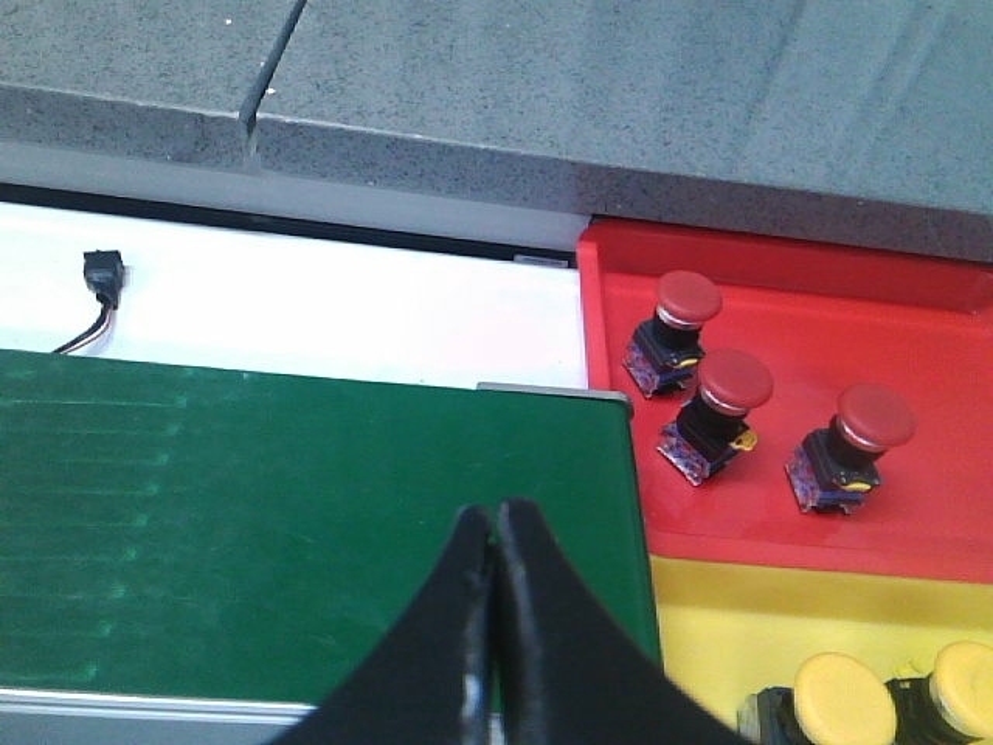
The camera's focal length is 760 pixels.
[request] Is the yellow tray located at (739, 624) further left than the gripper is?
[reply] Nope
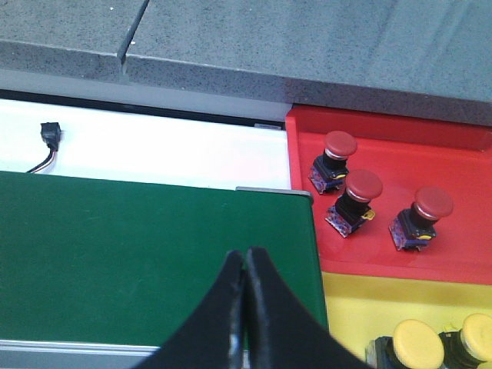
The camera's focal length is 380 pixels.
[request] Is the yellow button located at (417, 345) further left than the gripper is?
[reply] Nope
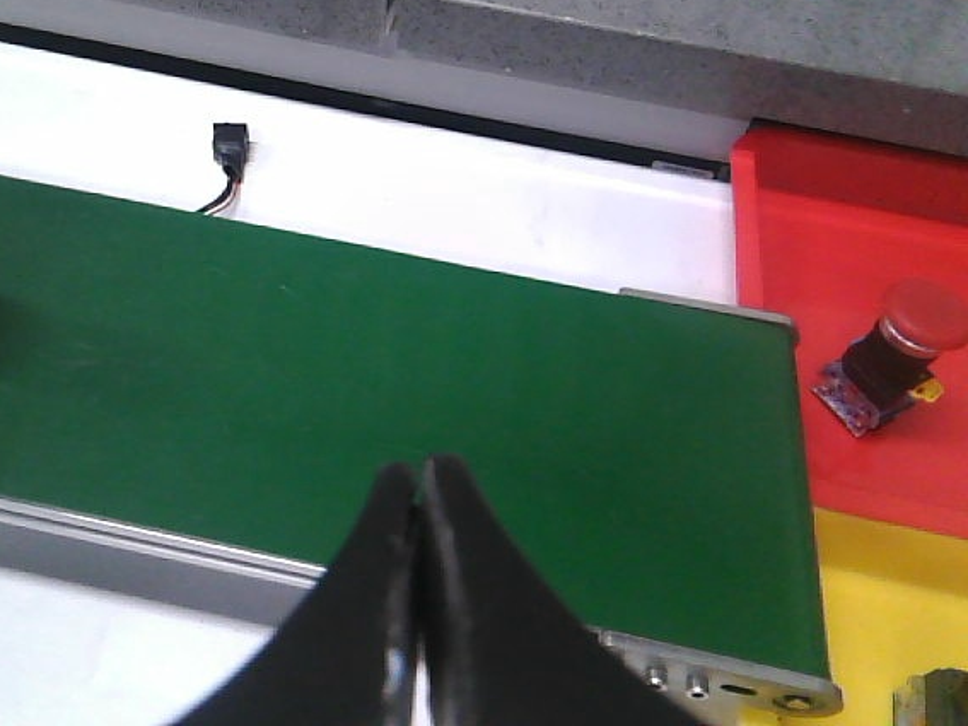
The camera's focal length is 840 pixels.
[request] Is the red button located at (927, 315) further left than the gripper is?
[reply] Nope
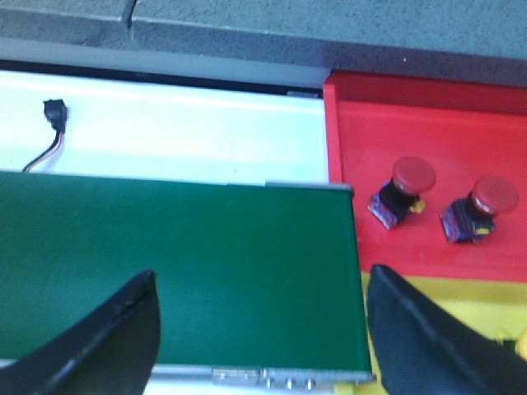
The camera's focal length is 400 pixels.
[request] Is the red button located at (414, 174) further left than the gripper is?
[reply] Nope
